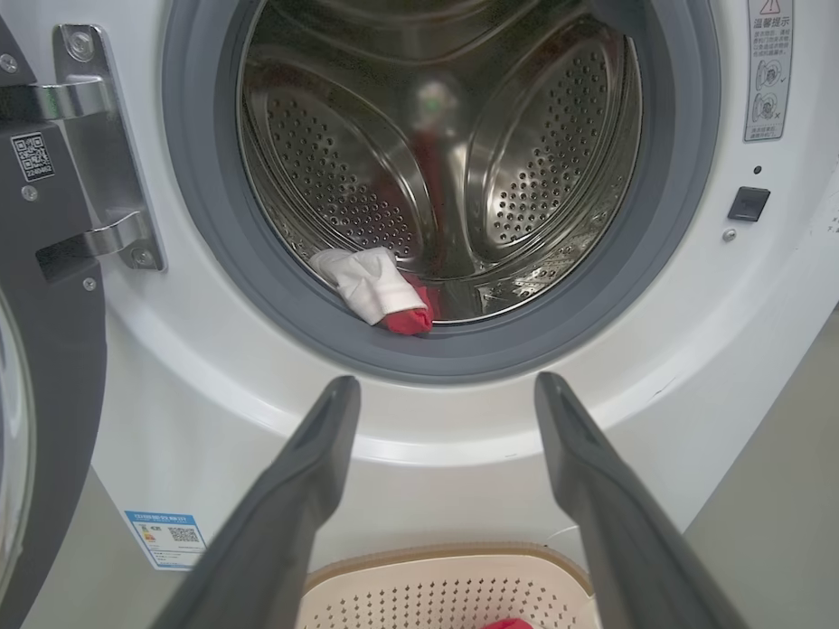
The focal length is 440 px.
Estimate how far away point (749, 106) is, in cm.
24.9
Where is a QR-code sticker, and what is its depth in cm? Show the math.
Pixel: (32, 155)
Edge pixels: (24, 134), (41, 179)
Apparent span = √((41 − 24)² + (179 − 134)²) = 48 px
Actual span ≈ 2.1 cm
Distance = focal length × actual span / apparent span = 440 × 2.1 / 48 = 19.2 cm
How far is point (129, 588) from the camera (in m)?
0.477
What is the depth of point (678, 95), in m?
0.244
